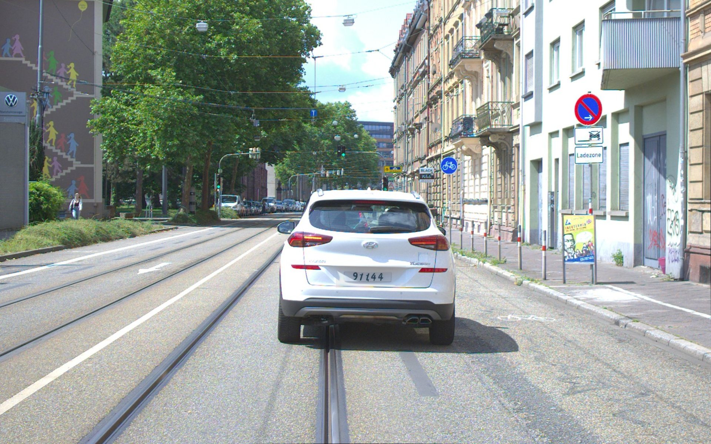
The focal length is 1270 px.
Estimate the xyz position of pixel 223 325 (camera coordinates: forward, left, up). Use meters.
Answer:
(15.32, 1.56, -1.30)

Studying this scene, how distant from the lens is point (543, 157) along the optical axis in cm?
4169

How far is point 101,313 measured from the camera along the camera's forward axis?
54.1ft

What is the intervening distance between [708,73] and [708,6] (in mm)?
1236

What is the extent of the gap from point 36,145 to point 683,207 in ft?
123

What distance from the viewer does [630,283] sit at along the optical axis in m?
23.4

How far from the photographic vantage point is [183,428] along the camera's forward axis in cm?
837

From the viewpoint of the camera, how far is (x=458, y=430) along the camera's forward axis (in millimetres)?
8404

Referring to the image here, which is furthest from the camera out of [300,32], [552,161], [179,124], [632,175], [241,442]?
[300,32]

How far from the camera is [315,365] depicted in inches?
465

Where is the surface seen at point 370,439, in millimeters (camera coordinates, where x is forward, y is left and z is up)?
(7979, -109, -1386)

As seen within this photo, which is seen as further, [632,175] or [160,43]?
[160,43]

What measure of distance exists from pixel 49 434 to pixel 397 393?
9.82 feet

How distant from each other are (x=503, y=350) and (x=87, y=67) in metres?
67.0

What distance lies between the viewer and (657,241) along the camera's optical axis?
90.1 ft

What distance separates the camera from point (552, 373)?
11.5 metres

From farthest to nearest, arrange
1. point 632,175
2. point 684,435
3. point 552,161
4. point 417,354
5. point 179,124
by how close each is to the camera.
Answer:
point 179,124 → point 552,161 → point 632,175 → point 417,354 → point 684,435

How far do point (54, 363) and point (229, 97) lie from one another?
203ft

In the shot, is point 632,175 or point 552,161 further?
point 552,161

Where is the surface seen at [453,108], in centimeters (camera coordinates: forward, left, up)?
(7527, -594, 644)

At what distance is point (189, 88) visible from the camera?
70227 mm

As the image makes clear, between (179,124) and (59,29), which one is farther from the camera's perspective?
(59,29)

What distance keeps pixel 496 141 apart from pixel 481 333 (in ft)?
113
